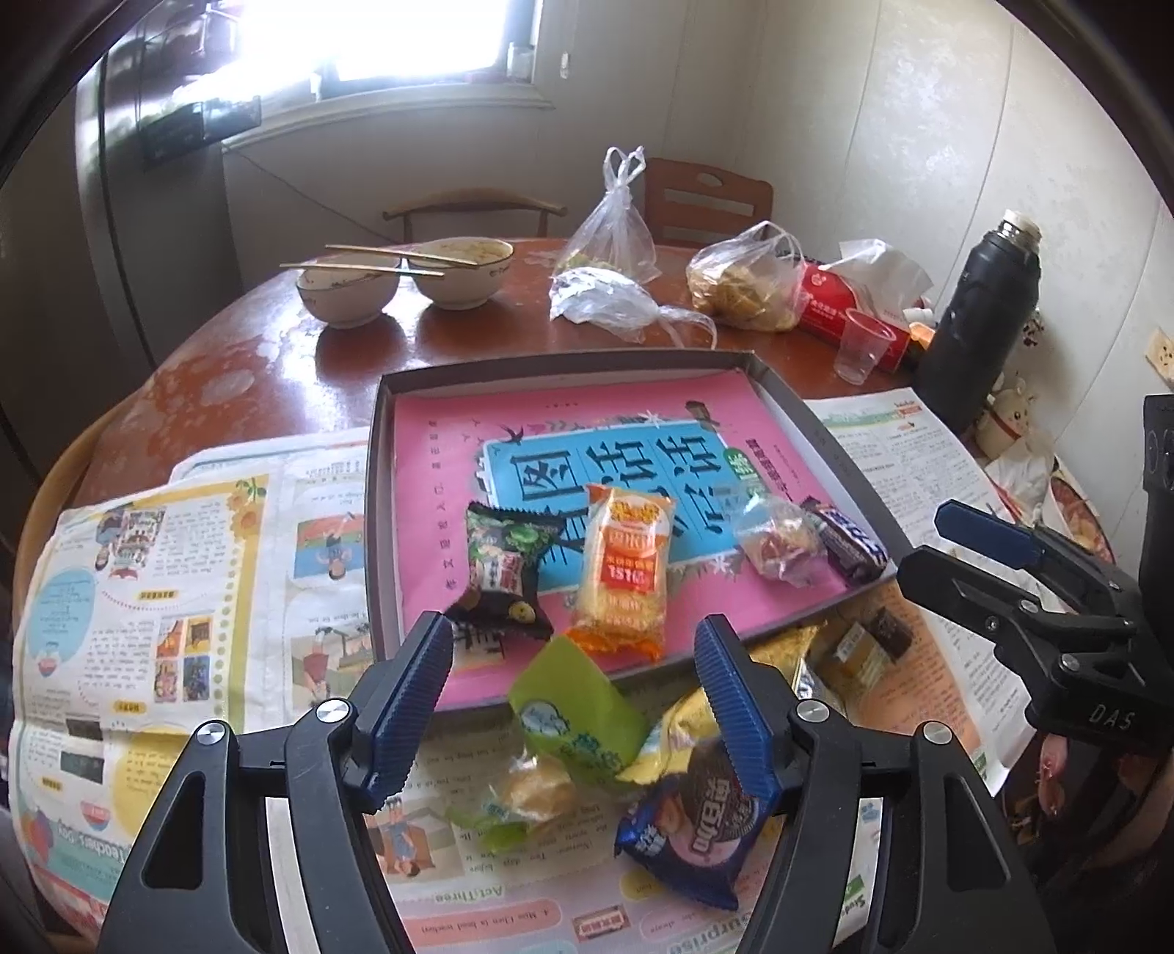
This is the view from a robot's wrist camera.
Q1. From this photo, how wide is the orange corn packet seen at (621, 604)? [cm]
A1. About 4.0 cm.

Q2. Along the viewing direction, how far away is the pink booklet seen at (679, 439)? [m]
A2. About 0.324 m.

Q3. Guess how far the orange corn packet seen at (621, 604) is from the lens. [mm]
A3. About 203 mm.

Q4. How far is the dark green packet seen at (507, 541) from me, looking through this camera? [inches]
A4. About 8.5 in.

